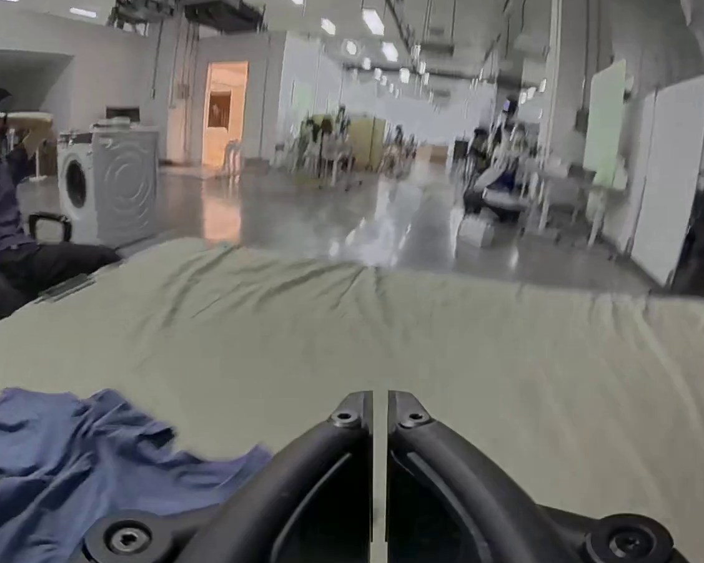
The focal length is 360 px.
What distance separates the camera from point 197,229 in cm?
300.1

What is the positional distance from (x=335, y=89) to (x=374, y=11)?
6.379 feet

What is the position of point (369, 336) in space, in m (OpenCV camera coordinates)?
(0.032, 0.106, 0.673)

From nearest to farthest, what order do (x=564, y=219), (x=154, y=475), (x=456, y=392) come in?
(x=154, y=475) → (x=456, y=392) → (x=564, y=219)

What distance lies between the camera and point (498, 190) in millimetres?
3926

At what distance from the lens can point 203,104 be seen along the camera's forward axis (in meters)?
6.47

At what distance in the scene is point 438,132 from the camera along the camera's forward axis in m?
6.79

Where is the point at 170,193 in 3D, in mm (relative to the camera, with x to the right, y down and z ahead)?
(-2512, -1137, 4395)

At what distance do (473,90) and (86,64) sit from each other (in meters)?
7.68

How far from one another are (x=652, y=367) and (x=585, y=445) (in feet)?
1.08

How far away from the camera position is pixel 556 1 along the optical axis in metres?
4.01

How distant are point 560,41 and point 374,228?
4.66 metres

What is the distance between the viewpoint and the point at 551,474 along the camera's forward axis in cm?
36.5

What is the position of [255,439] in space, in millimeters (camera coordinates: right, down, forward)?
(-124, 202, 418)

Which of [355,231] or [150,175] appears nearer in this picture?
[150,175]

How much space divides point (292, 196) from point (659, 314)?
436.9cm

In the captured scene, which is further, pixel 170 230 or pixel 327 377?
pixel 170 230

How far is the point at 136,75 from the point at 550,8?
8.39 metres

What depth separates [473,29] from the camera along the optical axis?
580.8 centimetres

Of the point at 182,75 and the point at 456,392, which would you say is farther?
the point at 182,75

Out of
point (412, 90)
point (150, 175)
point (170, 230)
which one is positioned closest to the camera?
point (150, 175)

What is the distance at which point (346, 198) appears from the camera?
4772 millimetres

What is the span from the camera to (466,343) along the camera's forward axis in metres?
0.66
